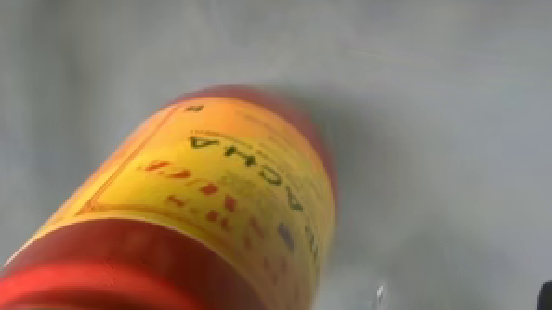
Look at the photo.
What's the depth of point column 402, row 8 in this frame?
=> About 0.190 metres
Kindly provide the distance between point column 538, row 294 and point column 65, row 60.
=> About 0.177 metres
Along the viewing direction, how far away is point column 218, row 0?
=> About 0.194 metres
What's the distance to point column 460, row 0 from the camera position?
=> About 0.188 metres
